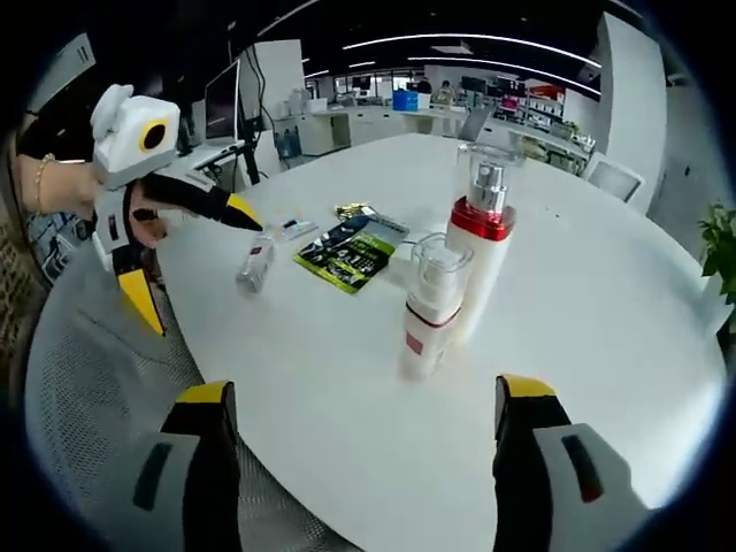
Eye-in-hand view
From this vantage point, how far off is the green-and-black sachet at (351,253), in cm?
31.5 cm

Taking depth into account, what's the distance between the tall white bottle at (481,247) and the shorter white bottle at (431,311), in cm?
4.8 cm

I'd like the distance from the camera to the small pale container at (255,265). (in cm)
27.5 cm

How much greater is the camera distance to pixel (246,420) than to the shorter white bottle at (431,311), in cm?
3.4 cm

